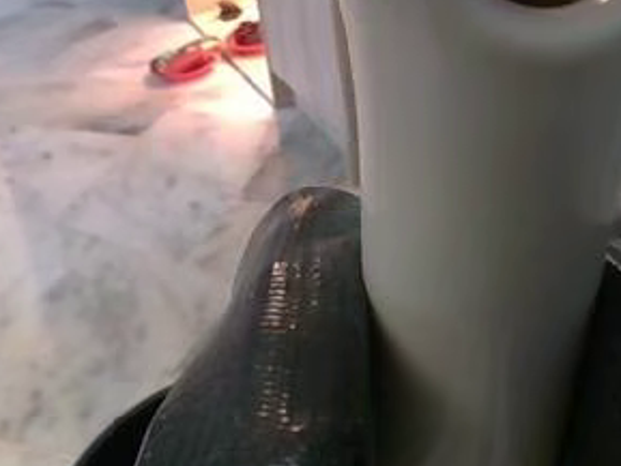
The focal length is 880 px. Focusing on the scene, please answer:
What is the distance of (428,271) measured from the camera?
0.221 feet

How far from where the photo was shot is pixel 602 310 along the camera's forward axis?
3.03 inches

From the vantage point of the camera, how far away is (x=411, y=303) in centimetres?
7.0

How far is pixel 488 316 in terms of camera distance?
68mm

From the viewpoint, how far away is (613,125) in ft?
0.202

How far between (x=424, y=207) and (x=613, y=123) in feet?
0.050

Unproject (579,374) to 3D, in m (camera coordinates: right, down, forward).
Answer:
(0.025, 0.013, 0.080)

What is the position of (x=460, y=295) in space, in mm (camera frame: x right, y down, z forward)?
(12, 5, 67)

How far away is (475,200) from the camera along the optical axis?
0.062 meters

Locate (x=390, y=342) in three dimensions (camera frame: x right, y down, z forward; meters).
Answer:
(0.007, 0.009, 0.074)

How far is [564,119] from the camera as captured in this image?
5.9 cm

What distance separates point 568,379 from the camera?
7.8 cm

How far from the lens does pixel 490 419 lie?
0.077 meters
